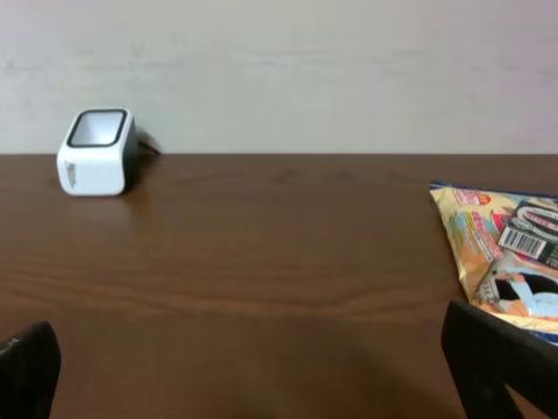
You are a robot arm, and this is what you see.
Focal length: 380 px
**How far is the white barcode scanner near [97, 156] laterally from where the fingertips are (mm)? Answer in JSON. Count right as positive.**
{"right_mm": -186}

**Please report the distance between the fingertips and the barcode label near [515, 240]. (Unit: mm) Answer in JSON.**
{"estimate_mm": 330}

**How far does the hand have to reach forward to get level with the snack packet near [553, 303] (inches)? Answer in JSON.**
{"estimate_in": 6.1}

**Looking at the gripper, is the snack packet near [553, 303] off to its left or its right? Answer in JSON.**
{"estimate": "right"}

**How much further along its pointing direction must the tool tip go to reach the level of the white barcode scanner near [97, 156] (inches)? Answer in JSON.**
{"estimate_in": 15.6}

